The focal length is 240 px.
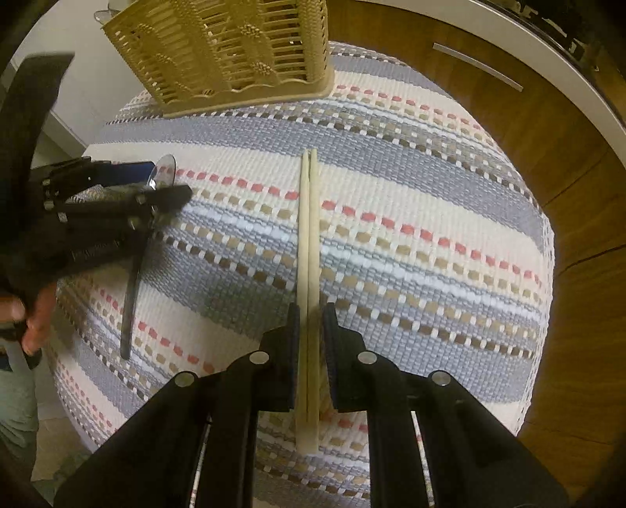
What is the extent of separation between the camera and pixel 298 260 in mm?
154

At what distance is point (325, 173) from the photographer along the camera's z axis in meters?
0.17

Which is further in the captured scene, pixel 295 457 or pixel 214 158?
pixel 214 158

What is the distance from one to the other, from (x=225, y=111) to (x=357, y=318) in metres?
0.22

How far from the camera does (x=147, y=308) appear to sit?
160 millimetres

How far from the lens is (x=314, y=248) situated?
0.15 m

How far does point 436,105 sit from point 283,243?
0.637 feet

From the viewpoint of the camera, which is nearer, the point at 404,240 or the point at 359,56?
the point at 404,240

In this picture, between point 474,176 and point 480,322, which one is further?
point 474,176

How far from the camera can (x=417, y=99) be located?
6.97 inches

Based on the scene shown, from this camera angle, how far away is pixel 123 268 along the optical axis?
17.0 centimetres

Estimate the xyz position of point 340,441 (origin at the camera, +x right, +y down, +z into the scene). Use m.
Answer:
(0.020, 0.124, 0.122)

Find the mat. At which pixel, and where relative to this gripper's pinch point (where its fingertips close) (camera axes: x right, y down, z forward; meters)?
(430, 235), offset (0.080, -0.049, 0.018)

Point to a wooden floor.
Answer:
(567, 195)

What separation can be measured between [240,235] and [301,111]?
0.399ft

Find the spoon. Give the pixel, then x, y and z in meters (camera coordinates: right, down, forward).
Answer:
(133, 281), at (-0.154, 0.024, 0.166)

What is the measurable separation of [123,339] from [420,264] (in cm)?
24.7

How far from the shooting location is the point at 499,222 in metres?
0.14

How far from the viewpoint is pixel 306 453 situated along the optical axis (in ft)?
0.40

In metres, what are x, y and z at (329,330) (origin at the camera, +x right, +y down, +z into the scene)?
(0.008, 0.033, 0.099)
